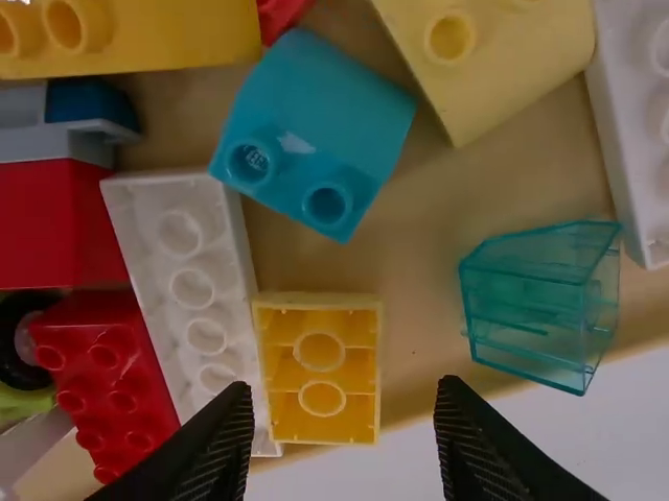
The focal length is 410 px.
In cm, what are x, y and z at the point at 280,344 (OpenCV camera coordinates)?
(-1.7, 2.5, 11.3)

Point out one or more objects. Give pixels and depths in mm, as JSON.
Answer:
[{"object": "white brick", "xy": [193, 283], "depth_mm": 110}, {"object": "yellow block", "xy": [319, 370], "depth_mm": 112}, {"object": "wooden tray", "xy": [417, 303], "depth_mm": 122}]

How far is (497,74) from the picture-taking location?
79mm

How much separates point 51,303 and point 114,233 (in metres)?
0.037

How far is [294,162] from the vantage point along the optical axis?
0.077 meters

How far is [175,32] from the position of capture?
0.071 meters

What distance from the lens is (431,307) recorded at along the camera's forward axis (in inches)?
4.82

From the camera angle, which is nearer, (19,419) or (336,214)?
(336,214)

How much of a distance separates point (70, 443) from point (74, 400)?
62 mm

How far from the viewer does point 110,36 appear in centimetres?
7.1

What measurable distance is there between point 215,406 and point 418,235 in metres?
0.068

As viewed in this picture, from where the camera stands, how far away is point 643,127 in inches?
3.46

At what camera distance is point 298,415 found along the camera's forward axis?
0.122 metres

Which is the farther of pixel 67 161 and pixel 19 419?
pixel 19 419

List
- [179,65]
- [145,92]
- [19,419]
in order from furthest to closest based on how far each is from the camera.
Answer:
1. [19,419]
2. [145,92]
3. [179,65]

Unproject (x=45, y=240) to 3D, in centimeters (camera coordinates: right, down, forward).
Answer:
(-6.9, -0.3, 9.3)

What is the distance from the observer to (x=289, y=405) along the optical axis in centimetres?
12.2

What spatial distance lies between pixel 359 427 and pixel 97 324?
0.078 metres
